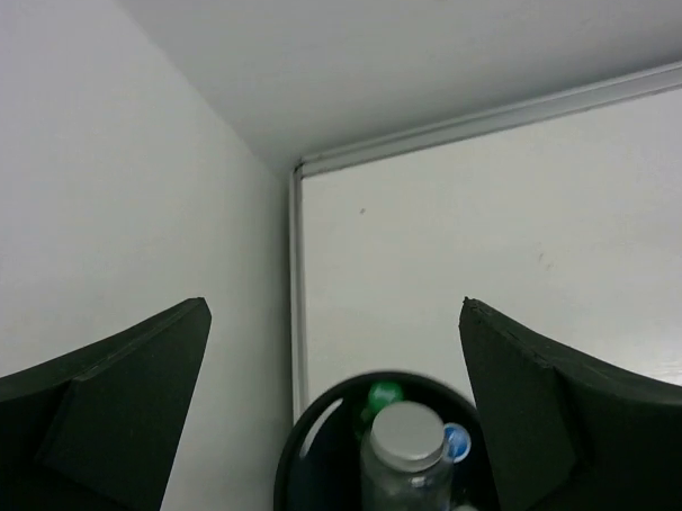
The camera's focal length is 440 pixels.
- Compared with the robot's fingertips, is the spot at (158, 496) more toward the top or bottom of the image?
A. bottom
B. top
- A
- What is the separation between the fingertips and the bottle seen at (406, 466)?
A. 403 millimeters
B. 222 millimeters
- B
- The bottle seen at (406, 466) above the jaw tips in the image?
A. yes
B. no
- B
